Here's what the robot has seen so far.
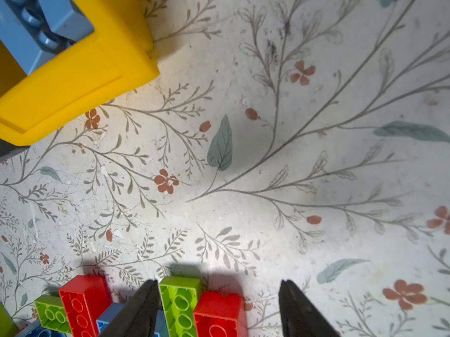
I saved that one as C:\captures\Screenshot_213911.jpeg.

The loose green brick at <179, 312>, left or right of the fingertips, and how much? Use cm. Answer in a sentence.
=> With respect to the gripper tips, the lateral displacement of the loose green brick at <179, 312> is 3.4 cm left.
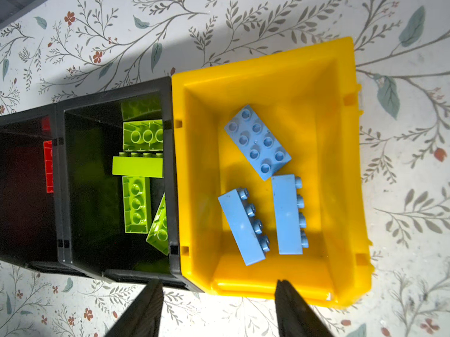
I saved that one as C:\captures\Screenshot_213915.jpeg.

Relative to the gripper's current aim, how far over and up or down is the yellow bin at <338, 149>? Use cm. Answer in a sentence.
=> To line the gripper up with the yellow bin at <338, 149>, it should move 7.4 cm right and 4.5 cm up.
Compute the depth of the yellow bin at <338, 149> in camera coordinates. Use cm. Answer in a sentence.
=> Seen from the camera, the yellow bin at <338, 149> lies at a depth of 12.9 cm.
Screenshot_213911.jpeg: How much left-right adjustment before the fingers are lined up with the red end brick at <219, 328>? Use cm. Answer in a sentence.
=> The lateral move that lines the hand up with the red end brick at <219, 328> is 0.2 cm left.
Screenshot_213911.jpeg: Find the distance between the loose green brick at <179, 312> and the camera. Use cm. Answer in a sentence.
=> The range from the camera to the loose green brick at <179, 312> is 16.3 cm.
